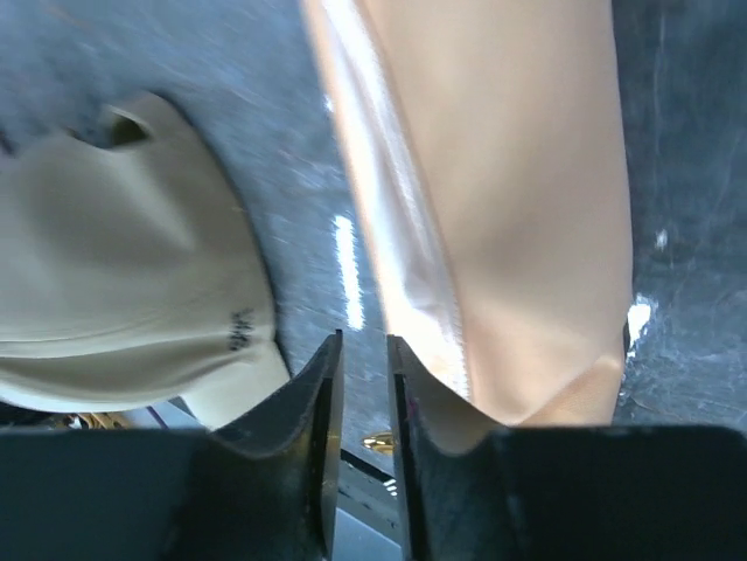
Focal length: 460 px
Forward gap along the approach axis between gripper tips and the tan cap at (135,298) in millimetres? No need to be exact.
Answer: About 43 mm along the axis.
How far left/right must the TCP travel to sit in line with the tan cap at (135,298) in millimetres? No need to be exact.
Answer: Best guess: 100 mm to the left.
